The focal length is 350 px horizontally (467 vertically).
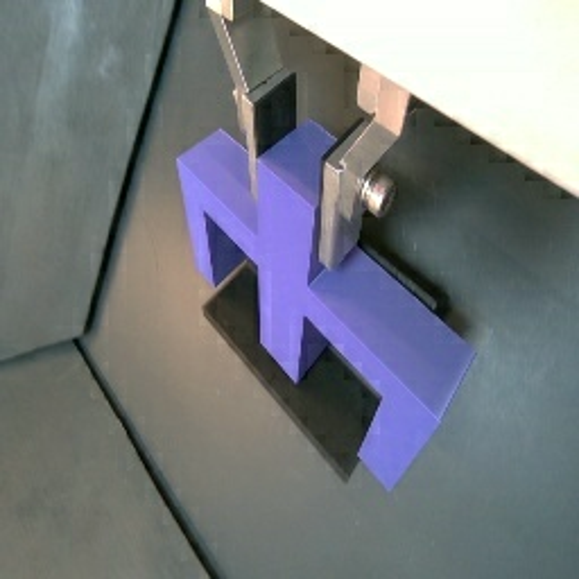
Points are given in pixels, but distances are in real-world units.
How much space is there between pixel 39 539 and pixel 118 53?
1.007 ft

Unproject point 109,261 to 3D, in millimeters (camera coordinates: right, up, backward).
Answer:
(-171, 21, -345)

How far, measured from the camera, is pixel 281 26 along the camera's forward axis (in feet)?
0.792

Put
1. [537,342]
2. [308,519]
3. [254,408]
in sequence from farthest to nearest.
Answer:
[254,408] → [308,519] → [537,342]

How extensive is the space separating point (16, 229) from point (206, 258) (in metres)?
0.223

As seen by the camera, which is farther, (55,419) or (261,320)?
(55,419)

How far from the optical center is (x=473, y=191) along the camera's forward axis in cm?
18.4

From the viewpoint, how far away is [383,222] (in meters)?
0.208

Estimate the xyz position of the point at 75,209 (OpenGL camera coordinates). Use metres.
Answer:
(-0.190, 0.055, -0.321)

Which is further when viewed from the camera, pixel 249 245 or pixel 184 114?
pixel 184 114

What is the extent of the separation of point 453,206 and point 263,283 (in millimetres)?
107

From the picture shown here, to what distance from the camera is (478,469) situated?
0.185 meters

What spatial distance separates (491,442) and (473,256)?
73 millimetres

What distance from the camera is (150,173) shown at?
31.3 cm

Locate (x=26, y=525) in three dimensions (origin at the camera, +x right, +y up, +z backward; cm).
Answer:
(-21.5, -14.9, -29.2)

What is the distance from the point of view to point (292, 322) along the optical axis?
0.571ft

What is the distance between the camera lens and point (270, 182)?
139 millimetres

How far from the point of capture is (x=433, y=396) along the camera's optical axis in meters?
0.130

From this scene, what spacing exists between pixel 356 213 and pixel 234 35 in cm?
6.2

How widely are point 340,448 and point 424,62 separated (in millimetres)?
154

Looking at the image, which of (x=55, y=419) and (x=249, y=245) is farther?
(x=55, y=419)

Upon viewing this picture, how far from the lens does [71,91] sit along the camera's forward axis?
29.2 centimetres

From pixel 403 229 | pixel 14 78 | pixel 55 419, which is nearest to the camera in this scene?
pixel 403 229
